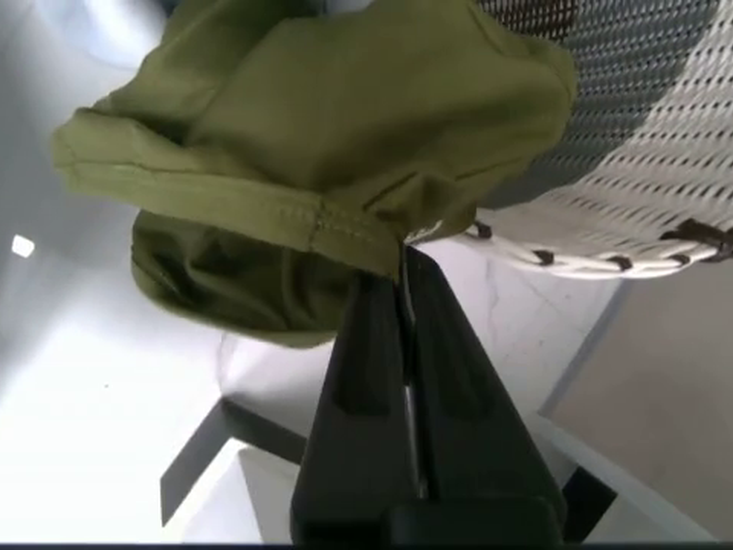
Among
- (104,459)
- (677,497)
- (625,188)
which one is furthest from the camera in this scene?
(677,497)

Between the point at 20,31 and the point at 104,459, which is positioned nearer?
the point at 20,31

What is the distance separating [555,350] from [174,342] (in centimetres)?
65.6

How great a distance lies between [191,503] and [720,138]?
640mm

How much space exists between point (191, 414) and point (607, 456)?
26.50 inches

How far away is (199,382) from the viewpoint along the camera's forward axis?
654 millimetres

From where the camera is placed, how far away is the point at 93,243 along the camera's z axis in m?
0.55

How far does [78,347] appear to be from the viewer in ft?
1.91

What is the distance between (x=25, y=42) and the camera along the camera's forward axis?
0.47 metres

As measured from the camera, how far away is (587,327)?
922mm

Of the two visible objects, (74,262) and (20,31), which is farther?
(74,262)

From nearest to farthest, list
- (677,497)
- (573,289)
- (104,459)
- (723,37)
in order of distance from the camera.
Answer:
(723,37) < (104,459) < (677,497) < (573,289)

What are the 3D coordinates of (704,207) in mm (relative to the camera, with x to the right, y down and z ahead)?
(197, -40, 291)

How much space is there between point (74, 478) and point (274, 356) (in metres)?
0.31

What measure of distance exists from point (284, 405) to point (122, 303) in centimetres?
26.9

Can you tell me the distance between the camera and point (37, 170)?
50.9 cm

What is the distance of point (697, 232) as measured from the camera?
270mm

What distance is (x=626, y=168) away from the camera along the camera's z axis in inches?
14.58

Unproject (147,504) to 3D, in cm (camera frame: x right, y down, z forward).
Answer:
(-31.1, 32.6, 68.3)

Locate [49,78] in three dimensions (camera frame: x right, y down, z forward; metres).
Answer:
(-0.324, -0.201, 0.488)

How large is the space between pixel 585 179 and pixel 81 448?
66.3 cm

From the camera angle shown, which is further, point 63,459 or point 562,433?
point 562,433

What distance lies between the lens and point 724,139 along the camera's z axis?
0.34 meters
